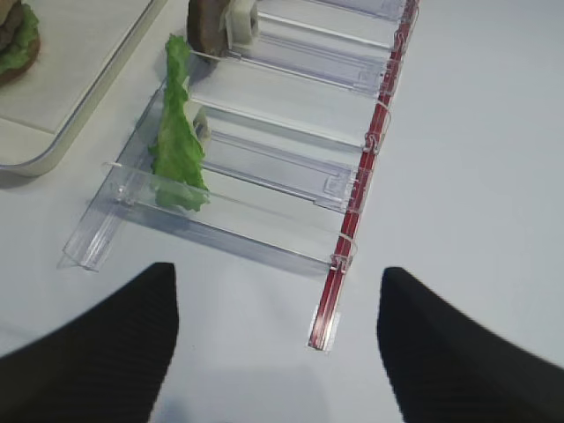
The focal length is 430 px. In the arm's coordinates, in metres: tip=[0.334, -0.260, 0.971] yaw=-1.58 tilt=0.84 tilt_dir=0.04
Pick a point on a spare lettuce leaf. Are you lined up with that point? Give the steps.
Spare lettuce leaf: at (178, 132)
Where the gripper would land if lowered vertically: (292, 355)
Offset right in the picture ~ -0.068 m
Offset up in the picture ~ 0.119 m
Picture right, in the arm's axes = (cos(yaw), sin(yaw)) = (cos(-1.58), sin(-1.58)) = (-0.009, -1.000)
Picture up, in the arm's axes = (-sin(yaw), cos(yaw)) = (1.000, -0.009)
Move = offset right * picture right + offset up * picture up = -0.068 * (-0.009, -1.000) + 0.119 * (1.000, -0.009) = (0.120, 0.067) m
Goal = tip + move = (0.334, -0.260) + (0.120, 0.067) = (0.454, -0.193) m
Distance to move = sqrt(0.120**2 + 0.067**2) = 0.137 m
Lined up (within 0.02 m)? 0.137 >= 0.02, so no
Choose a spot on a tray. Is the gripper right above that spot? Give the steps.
Tray: at (80, 88)
Where the gripper would land if lowered vertically: (292, 355)
Offset right in the picture ~ -0.179 m
Offset up in the picture ~ 0.212 m
Picture right, in the arm's axes = (cos(yaw), sin(yaw)) = (cos(-1.58), sin(-1.58)) = (-0.009, -1.000)
Picture up, in the arm's axes = (-sin(yaw), cos(yaw)) = (1.000, -0.009)
Move = offset right * picture right + offset up * picture up = -0.179 * (-0.009, -1.000) + 0.212 * (1.000, -0.009) = (0.214, 0.177) m
Goal = tip + move = (0.334, -0.260) + (0.214, 0.177) = (0.548, -0.083) m
Distance to move = sqrt(0.214**2 + 0.177**2) = 0.278 m
Lined up (within 0.02 m)? 0.278 >= 0.02, so no
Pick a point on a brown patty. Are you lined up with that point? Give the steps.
Brown patty: at (204, 25)
Where the gripper would land if lowered vertically: (292, 355)
Offset right in the picture ~ -0.064 m
Offset up in the picture ~ 0.227 m
Picture right, in the arm's axes = (cos(yaw), sin(yaw)) = (cos(-1.58), sin(-1.58)) = (-0.009, -1.000)
Picture up, in the arm's axes = (-sin(yaw), cos(yaw)) = (1.000, -0.009)
Move = offset right * picture right + offset up * picture up = -0.064 * (-0.009, -1.000) + 0.227 * (1.000, -0.009) = (0.228, 0.062) m
Goal = tip + move = (0.334, -0.260) + (0.228, 0.062) = (0.562, -0.198) m
Distance to move = sqrt(0.228**2 + 0.062**2) = 0.236 m
Lined up (within 0.02 m)? 0.236 >= 0.02, so no
